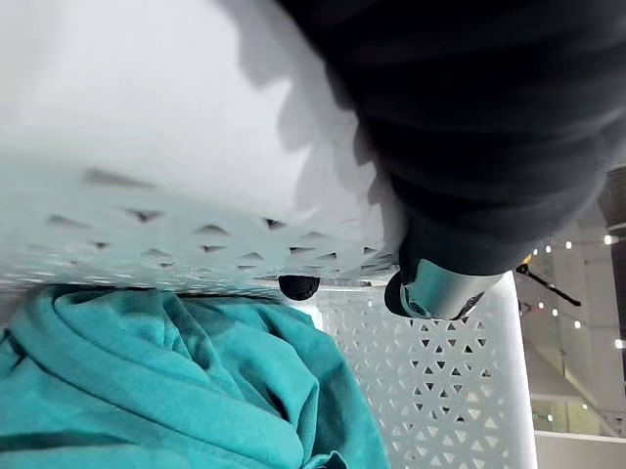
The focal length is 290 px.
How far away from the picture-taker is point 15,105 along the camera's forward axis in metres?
0.033

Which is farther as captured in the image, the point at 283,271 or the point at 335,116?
the point at 283,271

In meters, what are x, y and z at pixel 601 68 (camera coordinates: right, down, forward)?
(0.035, -0.022, 0.037)

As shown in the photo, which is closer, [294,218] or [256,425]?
[294,218]

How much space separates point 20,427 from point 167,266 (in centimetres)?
7.0

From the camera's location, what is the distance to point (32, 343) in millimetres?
105

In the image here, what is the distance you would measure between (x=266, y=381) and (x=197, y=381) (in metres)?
0.039

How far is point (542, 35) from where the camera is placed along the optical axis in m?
0.035

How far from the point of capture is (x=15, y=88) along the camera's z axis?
33 millimetres

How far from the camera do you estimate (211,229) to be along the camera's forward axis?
0.062 meters

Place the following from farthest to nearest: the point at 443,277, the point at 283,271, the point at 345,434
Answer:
the point at 345,434 → the point at 283,271 → the point at 443,277

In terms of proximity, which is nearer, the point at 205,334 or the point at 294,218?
the point at 294,218

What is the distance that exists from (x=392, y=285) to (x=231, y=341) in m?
0.082

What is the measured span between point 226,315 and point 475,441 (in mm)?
167

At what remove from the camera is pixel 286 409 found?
0.141 meters

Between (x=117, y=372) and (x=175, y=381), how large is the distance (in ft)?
0.063

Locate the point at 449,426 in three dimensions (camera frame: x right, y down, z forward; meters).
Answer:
(0.081, 0.115, 0.188)

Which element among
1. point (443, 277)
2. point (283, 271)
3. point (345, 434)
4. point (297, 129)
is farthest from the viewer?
point (345, 434)

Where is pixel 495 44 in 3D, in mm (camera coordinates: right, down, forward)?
(21, -24, 36)

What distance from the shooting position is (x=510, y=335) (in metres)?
0.179

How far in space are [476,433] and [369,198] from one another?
187 millimetres

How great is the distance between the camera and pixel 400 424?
20.4cm

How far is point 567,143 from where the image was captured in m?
0.044
